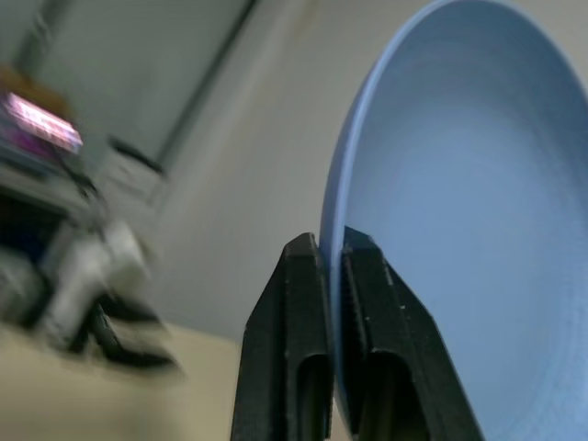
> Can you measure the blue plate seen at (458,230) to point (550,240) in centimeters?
6.7 cm
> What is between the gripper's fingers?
The rim of a blue plate is between the gripper's fingers.
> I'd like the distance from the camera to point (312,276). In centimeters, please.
7.0 cm
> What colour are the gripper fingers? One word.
Black
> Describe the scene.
A black gripper holds a blue plate by its rim, filling the right side of the view. Behind it are a plain pale wall and a light tan surface. On the left, blurry black and white equipment and a glowing pinkish light can be seen.
